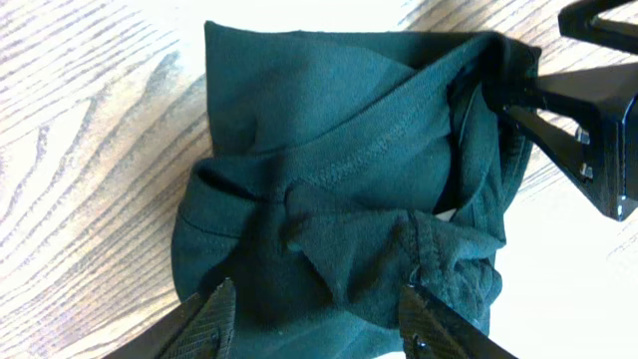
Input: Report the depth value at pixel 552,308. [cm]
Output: About 28.0 cm.
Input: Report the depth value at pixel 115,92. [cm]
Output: About 18.1 cm.
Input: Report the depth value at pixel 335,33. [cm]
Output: About 19.2 cm.
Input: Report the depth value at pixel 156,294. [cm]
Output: About 21.7 cm.
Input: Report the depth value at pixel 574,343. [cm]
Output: About 29.5 cm.
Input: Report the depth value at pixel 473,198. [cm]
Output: About 19.3 cm.
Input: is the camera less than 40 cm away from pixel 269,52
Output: Yes.
